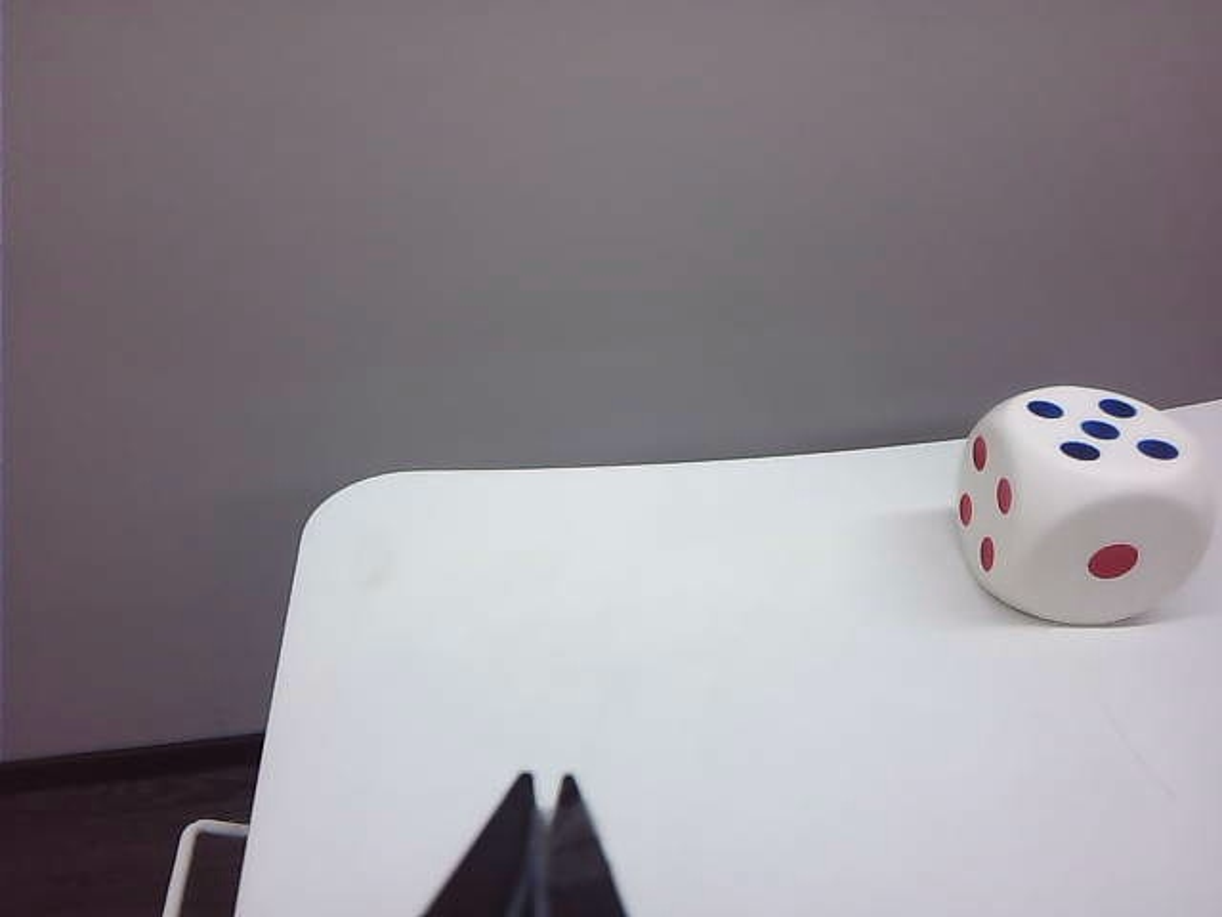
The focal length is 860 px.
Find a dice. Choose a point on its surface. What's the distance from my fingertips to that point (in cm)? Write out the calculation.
Where the fingertips would meet: pixel (542, 808), depth ≈ 9.5 cm
Dice: pixel (1083, 511), depth ≈ 36.8 cm
Ahead = object depth − fingertip depth = 36.8 − 9.5 = 27.3 cm
Right of the fingertips ≈ 20.2 cm
Down from the fingertips ≈ -1.7 cm
Total distance = √(ahead² + right² + down²) = √(27.3² + 20.2² + (-1.7)²) = 34.0 cm
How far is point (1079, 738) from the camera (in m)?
0.35
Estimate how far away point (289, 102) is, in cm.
66.6
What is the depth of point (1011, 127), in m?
0.77
